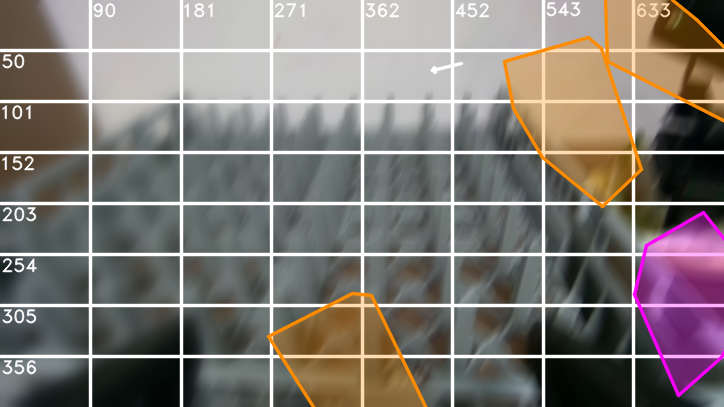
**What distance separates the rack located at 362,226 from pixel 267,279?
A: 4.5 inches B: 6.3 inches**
A: 4.5 inches

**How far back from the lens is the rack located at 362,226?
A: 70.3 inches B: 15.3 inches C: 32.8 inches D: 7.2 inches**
B: 15.3 inches

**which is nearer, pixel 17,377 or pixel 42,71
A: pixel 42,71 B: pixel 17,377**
B: pixel 17,377

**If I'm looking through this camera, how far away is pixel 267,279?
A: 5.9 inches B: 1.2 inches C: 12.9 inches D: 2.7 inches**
C: 12.9 inches

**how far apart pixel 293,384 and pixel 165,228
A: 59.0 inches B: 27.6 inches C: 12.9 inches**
C: 12.9 inches

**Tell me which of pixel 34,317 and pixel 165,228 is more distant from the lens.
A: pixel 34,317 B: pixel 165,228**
B: pixel 165,228

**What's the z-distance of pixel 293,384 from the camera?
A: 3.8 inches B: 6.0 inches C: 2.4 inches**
B: 6.0 inches

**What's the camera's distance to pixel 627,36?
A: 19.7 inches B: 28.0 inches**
A: 19.7 inches

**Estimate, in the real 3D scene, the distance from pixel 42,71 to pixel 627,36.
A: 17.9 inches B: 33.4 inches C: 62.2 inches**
B: 33.4 inches

